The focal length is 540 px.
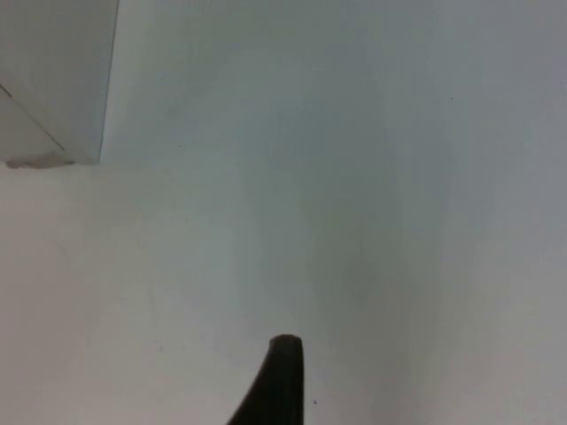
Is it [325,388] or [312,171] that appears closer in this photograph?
[325,388]

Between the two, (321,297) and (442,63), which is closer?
(321,297)

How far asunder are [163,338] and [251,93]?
0.21 metres

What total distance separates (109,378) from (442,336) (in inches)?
9.08

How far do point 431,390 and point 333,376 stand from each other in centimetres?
6.5

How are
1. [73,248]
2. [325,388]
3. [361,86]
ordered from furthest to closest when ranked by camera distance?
[361,86], [73,248], [325,388]

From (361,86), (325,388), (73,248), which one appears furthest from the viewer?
(361,86)

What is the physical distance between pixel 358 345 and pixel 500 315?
10.1 cm

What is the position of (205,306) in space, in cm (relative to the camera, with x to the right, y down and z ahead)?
(-5.5, 5.7, 38.6)

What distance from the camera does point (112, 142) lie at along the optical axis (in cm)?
43.0

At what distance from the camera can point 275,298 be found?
0.39m

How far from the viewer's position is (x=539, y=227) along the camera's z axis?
398 mm

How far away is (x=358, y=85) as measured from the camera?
0.44 meters

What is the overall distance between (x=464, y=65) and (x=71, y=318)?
1.184ft

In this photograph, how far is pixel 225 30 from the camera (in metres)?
0.46

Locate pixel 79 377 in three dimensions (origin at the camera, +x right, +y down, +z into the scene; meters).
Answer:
(-0.139, 0.103, 0.373)

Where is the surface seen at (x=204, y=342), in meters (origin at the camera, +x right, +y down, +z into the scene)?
(-0.055, 0.080, 0.378)

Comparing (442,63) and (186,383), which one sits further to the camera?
(442,63)

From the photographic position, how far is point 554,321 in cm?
37.7

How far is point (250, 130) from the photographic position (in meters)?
0.43

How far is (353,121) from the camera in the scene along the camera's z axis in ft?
1.41

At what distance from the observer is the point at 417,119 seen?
428 millimetres

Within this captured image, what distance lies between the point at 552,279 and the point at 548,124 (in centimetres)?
12.4
